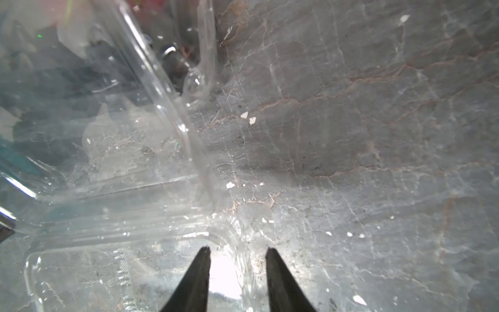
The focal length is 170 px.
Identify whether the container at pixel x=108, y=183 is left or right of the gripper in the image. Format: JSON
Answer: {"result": "left"}
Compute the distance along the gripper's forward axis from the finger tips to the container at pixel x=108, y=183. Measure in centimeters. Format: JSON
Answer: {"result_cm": 8.0}
